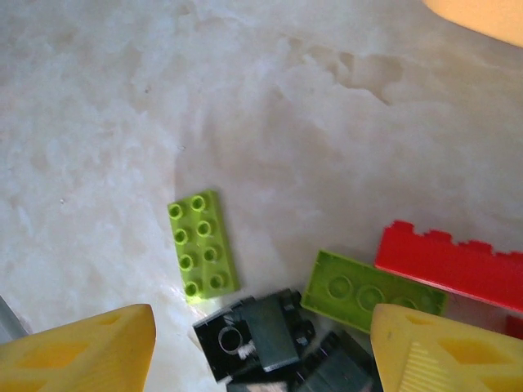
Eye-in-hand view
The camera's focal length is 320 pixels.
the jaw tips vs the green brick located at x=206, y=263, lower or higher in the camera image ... lower
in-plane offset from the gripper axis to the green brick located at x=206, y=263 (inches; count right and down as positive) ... [-1.3, 1.7]
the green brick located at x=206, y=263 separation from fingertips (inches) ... 4.0
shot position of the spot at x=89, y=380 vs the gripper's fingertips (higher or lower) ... lower
